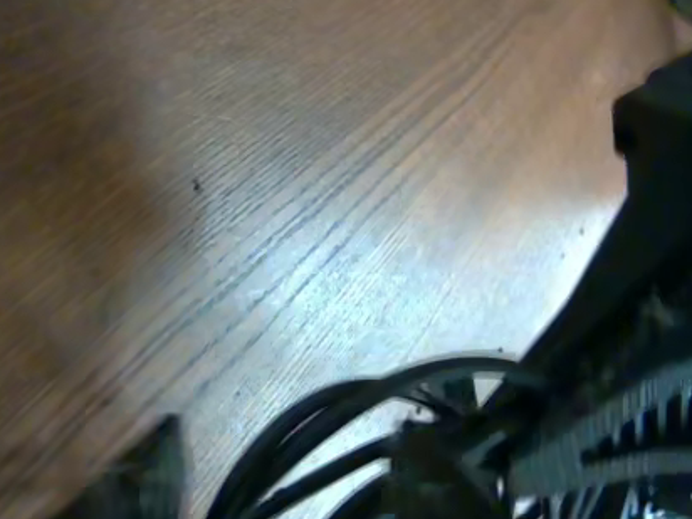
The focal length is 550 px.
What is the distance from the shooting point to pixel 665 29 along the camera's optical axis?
2.277 ft

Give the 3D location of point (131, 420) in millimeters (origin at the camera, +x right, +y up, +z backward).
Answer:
(-63, -47, -155)

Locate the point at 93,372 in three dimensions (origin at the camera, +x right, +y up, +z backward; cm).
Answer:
(-7.1, -3.1, -14.7)

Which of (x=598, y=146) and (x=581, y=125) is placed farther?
(x=598, y=146)

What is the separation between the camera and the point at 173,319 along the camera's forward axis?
16.7cm

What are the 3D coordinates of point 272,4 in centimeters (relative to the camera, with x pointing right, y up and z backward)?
(-2.8, 9.6, -20.2)

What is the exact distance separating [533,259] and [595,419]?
0.277 meters

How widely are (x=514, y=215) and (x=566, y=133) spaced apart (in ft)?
0.382

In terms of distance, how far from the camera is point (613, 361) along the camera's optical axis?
0.108m

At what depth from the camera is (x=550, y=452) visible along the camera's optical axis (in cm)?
11.2

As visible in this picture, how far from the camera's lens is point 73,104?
0.473 feet

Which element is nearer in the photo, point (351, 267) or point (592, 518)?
point (351, 267)

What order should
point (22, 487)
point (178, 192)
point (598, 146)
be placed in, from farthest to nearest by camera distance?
point (598, 146)
point (178, 192)
point (22, 487)

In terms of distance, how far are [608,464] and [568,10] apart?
0.417 meters

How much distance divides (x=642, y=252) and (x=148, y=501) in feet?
0.330

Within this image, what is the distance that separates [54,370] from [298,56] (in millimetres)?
143

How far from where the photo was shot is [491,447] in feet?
0.374

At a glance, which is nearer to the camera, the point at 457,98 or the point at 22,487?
the point at 22,487

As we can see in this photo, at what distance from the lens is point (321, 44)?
0.726 feet

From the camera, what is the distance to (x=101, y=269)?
0.150m

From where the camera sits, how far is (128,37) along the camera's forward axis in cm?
15.7

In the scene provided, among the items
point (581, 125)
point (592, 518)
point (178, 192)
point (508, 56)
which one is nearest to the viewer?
point (178, 192)

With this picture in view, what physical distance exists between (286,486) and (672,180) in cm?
15.7
